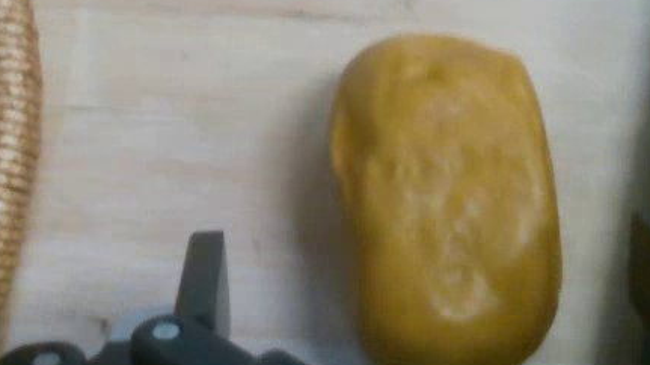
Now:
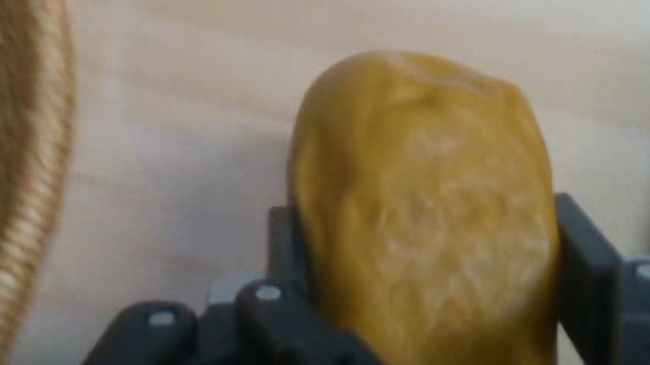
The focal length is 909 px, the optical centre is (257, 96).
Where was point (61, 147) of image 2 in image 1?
[24, 66]
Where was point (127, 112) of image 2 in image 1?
[109, 39]
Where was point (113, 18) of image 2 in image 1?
out of view
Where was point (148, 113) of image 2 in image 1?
[130, 36]
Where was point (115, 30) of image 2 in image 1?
out of view
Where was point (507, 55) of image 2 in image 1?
out of view
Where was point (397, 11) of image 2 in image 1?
out of view
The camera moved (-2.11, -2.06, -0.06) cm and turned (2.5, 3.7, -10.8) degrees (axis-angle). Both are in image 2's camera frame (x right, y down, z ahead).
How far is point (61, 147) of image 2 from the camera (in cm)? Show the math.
In image 1: (24, 66)
Lens distortion: small
Corrected for the turn = (24, 66) rotated by (-2.5, -3.7, 10.8) degrees = (-33, 56)
Disparity in x = -33 − 61 = -94 px
Pixels from centre = -33 − 257 = -290 px
Depth = (focal length × move right − pixels from centre × move ahead) / disparity = (909 × (-2.11) − (-290) × (-0.06)) / (-94) = (-1917.99 − 17.4) / (-94) = -1935.39 / (-94) = 20.6 cm
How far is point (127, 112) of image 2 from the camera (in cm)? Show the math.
In image 1: (109, 39)
Lens distortion: small
Corrected for the turn = (109, 39) rotated by (-2.5, -3.7, 10.8) degrees = (59, 46)
Disparity in x = 59 − 127 = -68 px
Pixels from centre = 59 − 257 = -198 px
Depth = (focal length × move right − pixels from centre × move ahead) / disparity = (909 × (-2.11) − (-198) × (-0.06)) / (-68) = (-1917.99 − 11.88) / (-68) = -1929.87 / (-68) = 28.4 cm
